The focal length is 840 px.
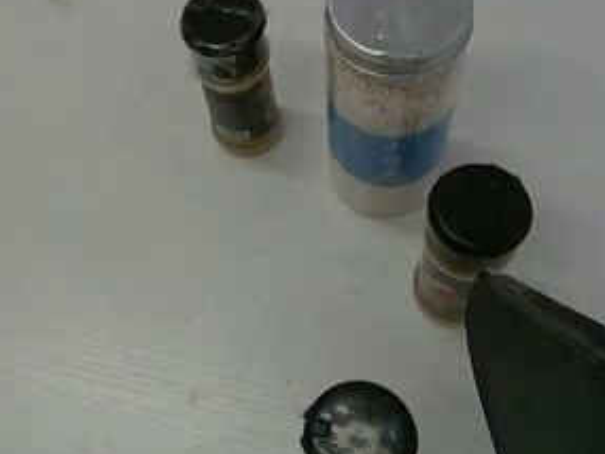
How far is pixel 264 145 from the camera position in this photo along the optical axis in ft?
1.522

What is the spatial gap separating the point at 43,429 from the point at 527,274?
25.5 cm

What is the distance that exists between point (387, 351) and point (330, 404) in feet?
0.381

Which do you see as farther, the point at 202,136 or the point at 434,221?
the point at 202,136

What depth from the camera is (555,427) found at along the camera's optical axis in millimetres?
114

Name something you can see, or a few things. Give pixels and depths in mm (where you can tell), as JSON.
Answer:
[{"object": "short dark jar", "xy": [232, 66], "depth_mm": 387}, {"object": "tall clear jar", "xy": [395, 79]}]

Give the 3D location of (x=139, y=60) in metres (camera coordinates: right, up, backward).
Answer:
(-0.100, 0.102, -0.498)

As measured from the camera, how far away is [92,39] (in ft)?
1.657

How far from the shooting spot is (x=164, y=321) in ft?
1.423

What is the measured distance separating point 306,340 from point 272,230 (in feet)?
0.205

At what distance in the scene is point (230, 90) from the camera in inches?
15.96

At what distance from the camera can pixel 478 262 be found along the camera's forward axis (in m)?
0.341

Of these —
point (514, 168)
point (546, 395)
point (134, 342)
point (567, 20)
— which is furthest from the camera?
point (567, 20)

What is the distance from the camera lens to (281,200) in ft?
1.501

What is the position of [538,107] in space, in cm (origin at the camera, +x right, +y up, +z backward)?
(12.9, 6.7, -47.3)

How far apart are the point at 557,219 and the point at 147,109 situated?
0.766 ft

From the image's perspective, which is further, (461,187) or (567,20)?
(567,20)

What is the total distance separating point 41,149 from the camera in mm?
476
